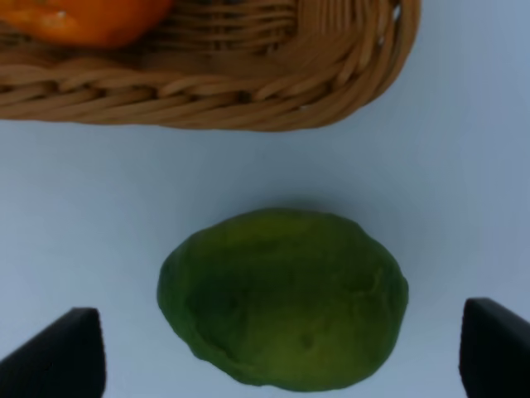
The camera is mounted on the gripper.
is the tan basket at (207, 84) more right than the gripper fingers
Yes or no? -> No.
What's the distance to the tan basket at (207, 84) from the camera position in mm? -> 135 millimetres.
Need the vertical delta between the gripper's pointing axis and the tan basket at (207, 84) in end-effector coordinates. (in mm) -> 52 millimetres up.
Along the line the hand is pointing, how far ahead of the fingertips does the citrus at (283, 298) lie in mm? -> 21 millimetres.
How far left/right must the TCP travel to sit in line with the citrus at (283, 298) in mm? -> 1 millimetre right.
